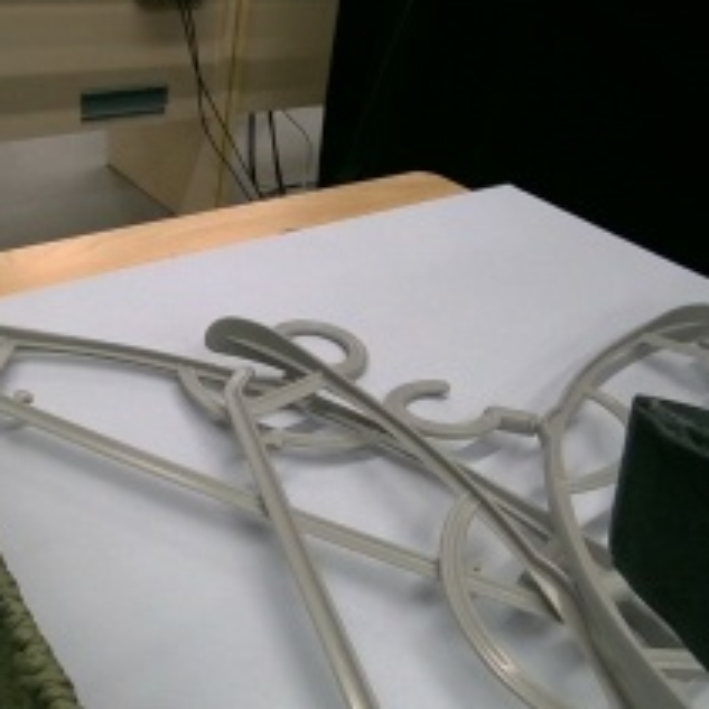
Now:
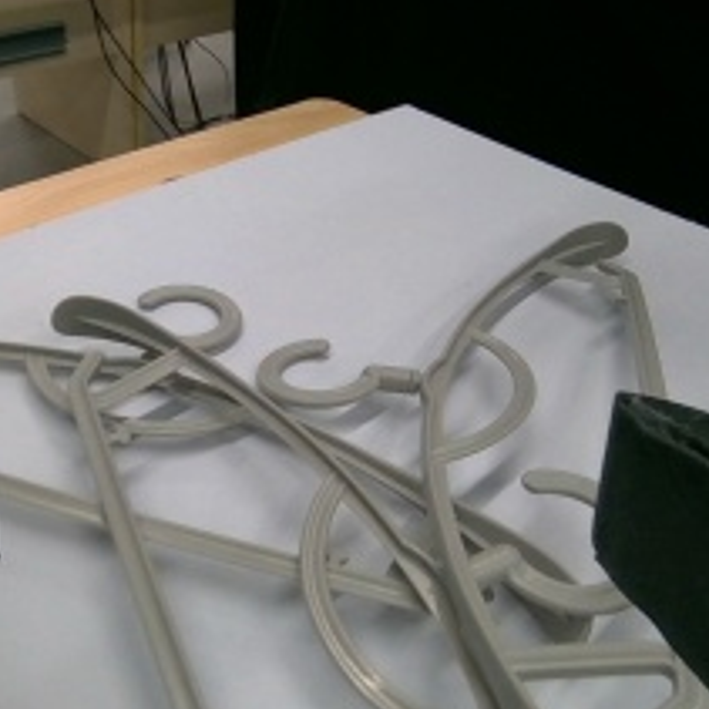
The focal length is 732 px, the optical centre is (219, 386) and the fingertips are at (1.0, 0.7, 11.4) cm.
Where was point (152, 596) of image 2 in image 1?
[311, 577]
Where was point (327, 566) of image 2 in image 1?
[465, 569]
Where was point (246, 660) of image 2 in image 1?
[384, 645]
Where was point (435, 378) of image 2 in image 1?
[552, 422]
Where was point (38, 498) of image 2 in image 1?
[206, 487]
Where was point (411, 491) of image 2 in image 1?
[531, 518]
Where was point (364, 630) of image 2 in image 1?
[495, 631]
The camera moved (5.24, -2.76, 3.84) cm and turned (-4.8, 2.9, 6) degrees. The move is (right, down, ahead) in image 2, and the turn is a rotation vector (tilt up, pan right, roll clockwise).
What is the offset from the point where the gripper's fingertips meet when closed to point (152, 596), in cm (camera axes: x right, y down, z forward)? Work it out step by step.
Match in image 1: (311, 577)
Lens distortion: small
Corrected for the turn = (311, 577) rotated by (4.8, -2.9, -6) degrees = (288, 504)
Disparity in x = 288 - 152 = 136 px
Pixels from centre = 288 - 219 = 69 px
Depth = (focal length * move right - pixels from centre * move ahead) / disparity = (732 * 5.24 - 69 * 3.84) / 136 = (3835.68 - 264.96) / 136 = 3570.72 / 136 = 26.3 cm
Right of the camera = (x - centre x) * depth / focal length = (152 - 219) * 26.3 / 732 = -2.4 cm
Down from the camera = (y - centre y) * depth / focal length = (596 - 386) * 26.3 / 732 = 7.5 cm
Offset = (right, down, depth) - fingertips = (-2.4, 7.5, 26.3) - (1.0, 0.7, 11.4) = (-3.4, 6.8, 14.9) cm
Would closing now pinch that exact spot? no
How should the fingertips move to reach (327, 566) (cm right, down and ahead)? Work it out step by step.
Match in image 1: (465, 569)
Lens distortion: small
Corrected for the turn = (465, 569) rotated by (4.8, -2.9, -6) degrees = (435, 479)
Disparity in x = 435 - 327 = 108 px
Pixels from centre = 435 - 219 = 216 px
Depth = (focal length * move right - pixels from centre * move ahead) / disparity = (732 * 5.24 - 216 * 3.84) / 108 = (3835.68 - 829.44) / 108 = 3006.24 / 108 = 27.8 cm
Right of the camera = (x - centre x) * depth / focal length = (327 - 219) * 27.8 / 732 = 4.1 cm
Down from the camera = (y - centre y) * depth / focal length = (566 - 386) * 27.8 / 732 = 6.8 cm
Offset = (right, down, depth) - fingertips = (4.1, 6.8, 27.8) - (1.0, 0.7, 11.4) = (3.1, 6.1, 16.4) cm
Would closing now pinch that exact spot? no
